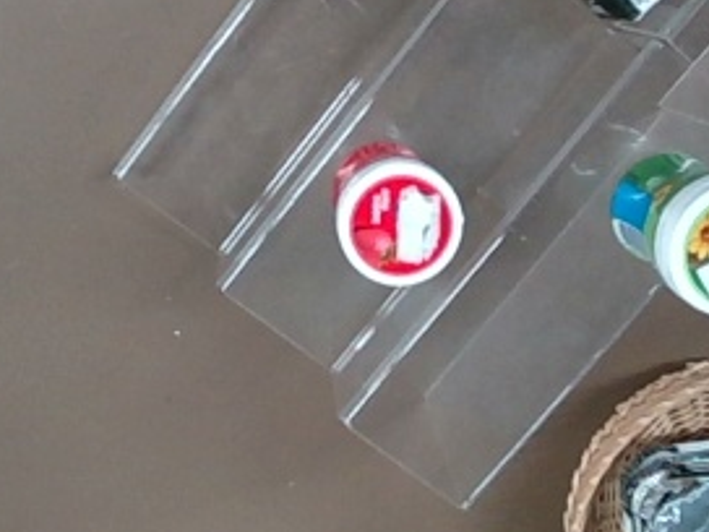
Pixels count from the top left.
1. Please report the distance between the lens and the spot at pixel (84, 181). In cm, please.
58.0 cm
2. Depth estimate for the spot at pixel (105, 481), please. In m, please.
0.627 m
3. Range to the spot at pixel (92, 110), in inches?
22.4 in
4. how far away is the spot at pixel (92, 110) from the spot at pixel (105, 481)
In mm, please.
223 mm
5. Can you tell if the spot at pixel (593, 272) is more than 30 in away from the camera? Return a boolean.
false
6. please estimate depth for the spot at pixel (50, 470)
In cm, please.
62.4 cm
